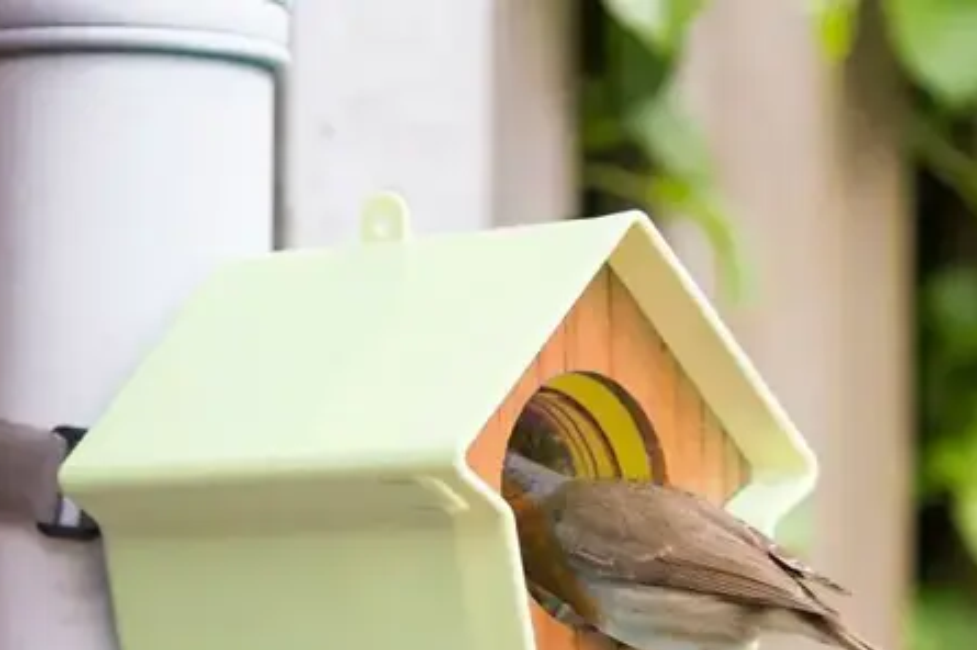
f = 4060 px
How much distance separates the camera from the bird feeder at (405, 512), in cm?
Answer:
About 92.2 centimetres
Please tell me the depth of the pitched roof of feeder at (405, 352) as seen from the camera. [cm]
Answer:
About 94.6 centimetres
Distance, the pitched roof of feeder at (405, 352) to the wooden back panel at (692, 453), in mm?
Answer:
About 137 millimetres
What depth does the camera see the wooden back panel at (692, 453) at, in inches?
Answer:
About 41.7 inches
